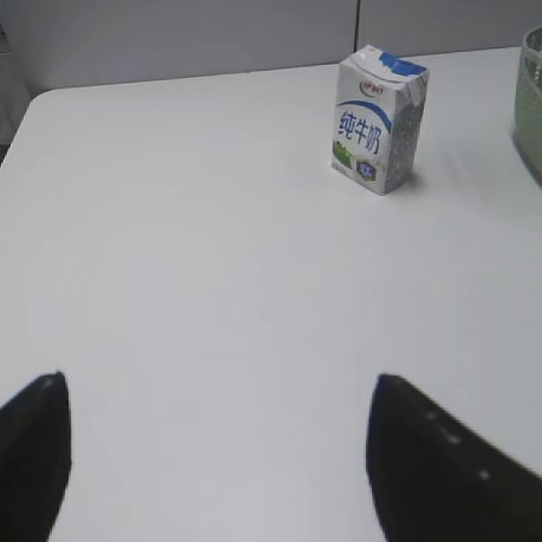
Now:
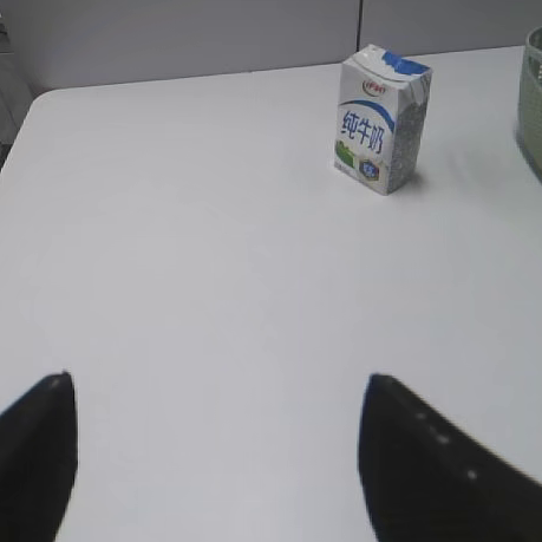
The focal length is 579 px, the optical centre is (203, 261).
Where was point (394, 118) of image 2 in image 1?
[391, 119]
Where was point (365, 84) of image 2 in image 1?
[362, 84]
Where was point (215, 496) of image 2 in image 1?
[212, 495]
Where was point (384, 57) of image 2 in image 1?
[381, 58]
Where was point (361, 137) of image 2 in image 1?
[358, 137]
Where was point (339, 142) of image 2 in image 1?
[336, 142]
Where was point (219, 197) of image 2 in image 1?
[216, 197]
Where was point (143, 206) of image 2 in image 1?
[141, 205]
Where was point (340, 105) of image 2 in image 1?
[338, 106]
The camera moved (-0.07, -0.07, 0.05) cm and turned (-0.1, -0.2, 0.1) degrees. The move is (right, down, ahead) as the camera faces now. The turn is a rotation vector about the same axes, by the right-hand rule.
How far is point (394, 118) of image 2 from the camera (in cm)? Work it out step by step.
Match in image 1: (391, 119)
Lens distortion: small
With the camera's turn undone = (391, 119) rotated by (0.1, 0.2, -0.1) degrees = (393, 117)
Parallax in x = 393 − 394 = -1 px, too small to triangulate
Depth by eye ≈ 43.2 cm
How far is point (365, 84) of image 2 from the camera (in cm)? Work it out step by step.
Match in image 1: (362, 84)
Lens distortion: small
With the camera's turn undone = (362, 84) rotated by (0.1, 0.2, -0.1) degrees = (364, 82)
Parallax in y = 82 − 84 = -2 px, too small to triangulate
Depth by eye ≈ 43.8 cm
